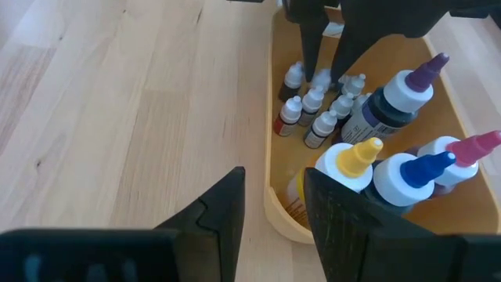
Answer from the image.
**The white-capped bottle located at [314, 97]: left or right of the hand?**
right

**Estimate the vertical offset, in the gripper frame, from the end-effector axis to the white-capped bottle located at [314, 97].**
14 mm up

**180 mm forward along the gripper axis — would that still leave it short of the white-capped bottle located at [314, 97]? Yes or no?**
no

